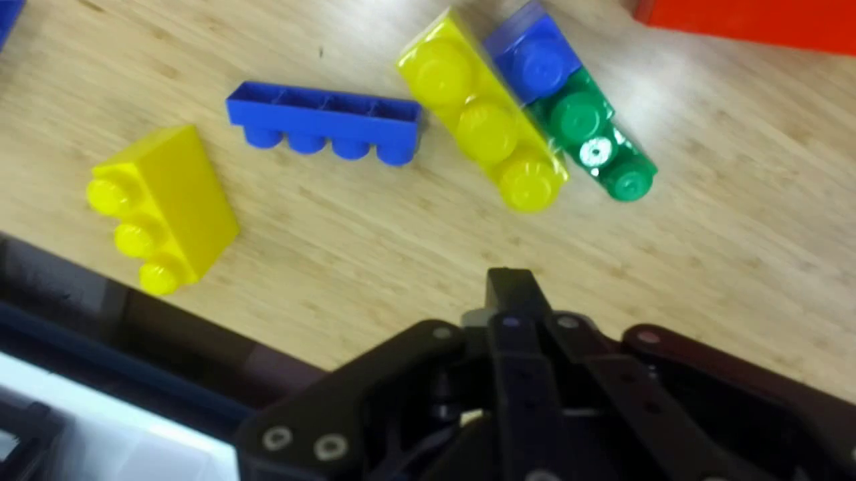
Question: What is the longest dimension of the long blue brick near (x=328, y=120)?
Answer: 13.1 centimetres

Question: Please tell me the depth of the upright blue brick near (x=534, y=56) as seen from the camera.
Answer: 22.1 centimetres

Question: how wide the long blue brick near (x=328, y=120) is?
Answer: 4.3 centimetres

